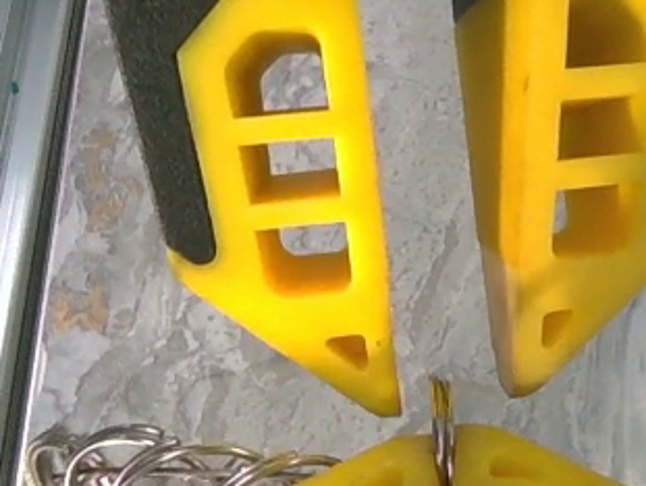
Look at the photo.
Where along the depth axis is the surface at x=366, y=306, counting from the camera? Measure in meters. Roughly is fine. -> About 0.10 meters from the camera.
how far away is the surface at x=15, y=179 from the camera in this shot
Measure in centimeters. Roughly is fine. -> It's roughly 28 centimeters from the lens.
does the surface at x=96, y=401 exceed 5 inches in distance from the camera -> yes
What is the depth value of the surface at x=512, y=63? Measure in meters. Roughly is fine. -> Somewhere near 0.10 meters.
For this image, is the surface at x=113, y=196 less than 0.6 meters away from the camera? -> yes
